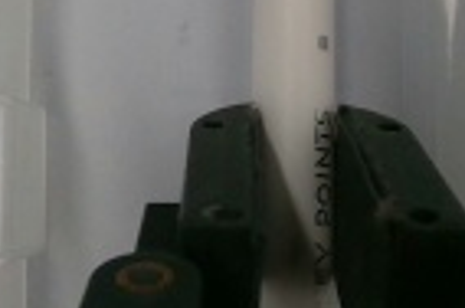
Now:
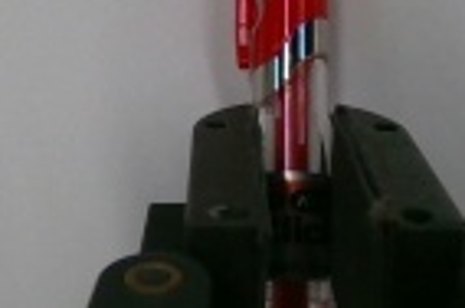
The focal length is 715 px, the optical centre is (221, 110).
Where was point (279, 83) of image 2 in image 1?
moved
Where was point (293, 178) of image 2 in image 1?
moved
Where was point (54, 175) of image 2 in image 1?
out of view
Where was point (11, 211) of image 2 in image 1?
out of view
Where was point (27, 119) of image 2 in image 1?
out of view
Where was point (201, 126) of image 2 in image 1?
on the gripper
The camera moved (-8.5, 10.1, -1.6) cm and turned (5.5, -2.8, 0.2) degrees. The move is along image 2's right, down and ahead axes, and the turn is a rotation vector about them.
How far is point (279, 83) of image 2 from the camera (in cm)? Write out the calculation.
In image 1: it moved, so can't triangulate
Depth by eye ≈ 8.8 cm
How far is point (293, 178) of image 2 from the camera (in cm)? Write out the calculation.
In image 1: it moved, so can't triangulate
Depth by eye ≈ 8.7 cm
